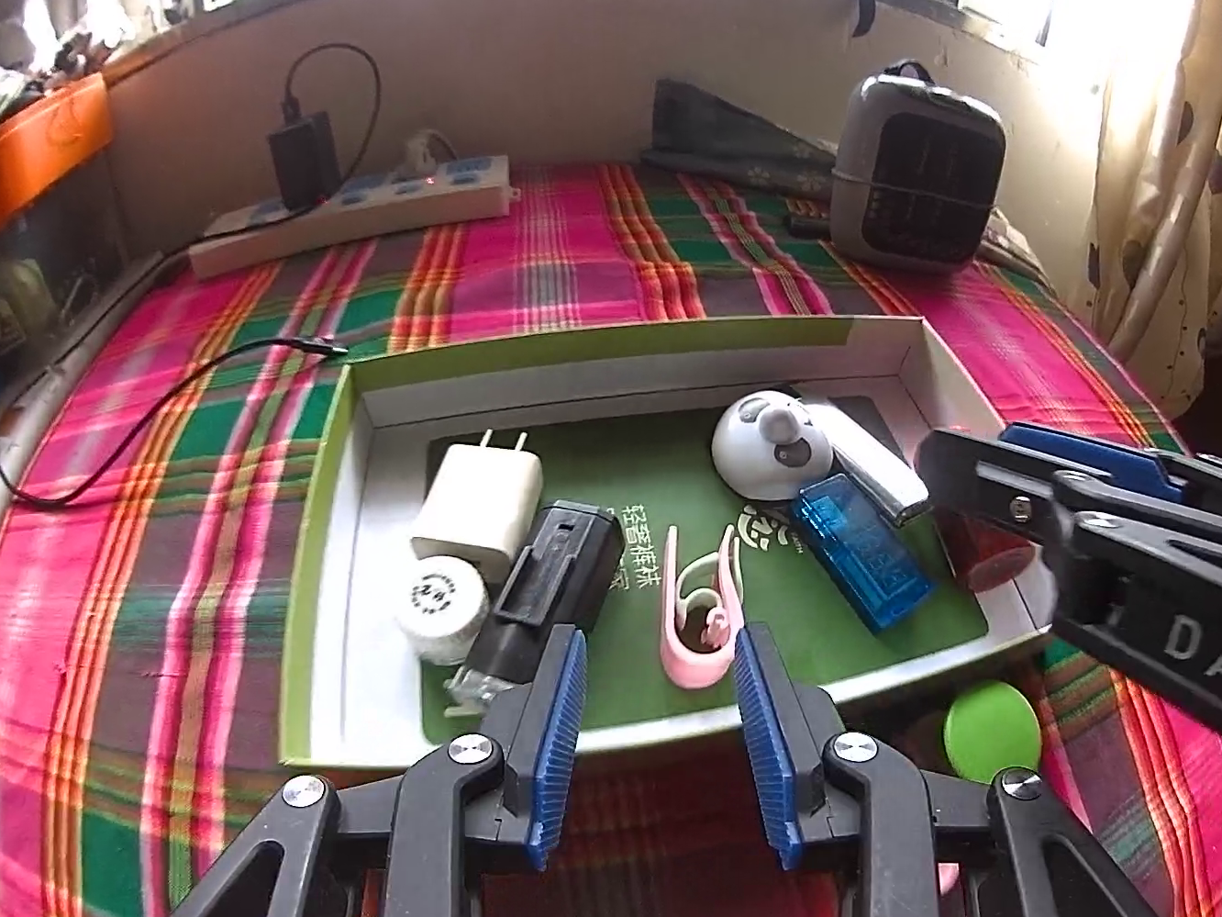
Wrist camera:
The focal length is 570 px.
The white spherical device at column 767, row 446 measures 3.7 centimetres across.
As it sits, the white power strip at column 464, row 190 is 2.7 centimetres tall.
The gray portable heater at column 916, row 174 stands 12.7 centimetres high.
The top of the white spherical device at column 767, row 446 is 3.1 centimetres above the table.
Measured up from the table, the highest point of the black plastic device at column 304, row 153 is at 8.8 centimetres.
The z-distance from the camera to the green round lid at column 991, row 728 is 12.1 centimetres.
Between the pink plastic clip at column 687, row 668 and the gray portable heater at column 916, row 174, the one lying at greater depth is the gray portable heater.
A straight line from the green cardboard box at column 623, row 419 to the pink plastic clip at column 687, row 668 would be 10.8 centimetres long.
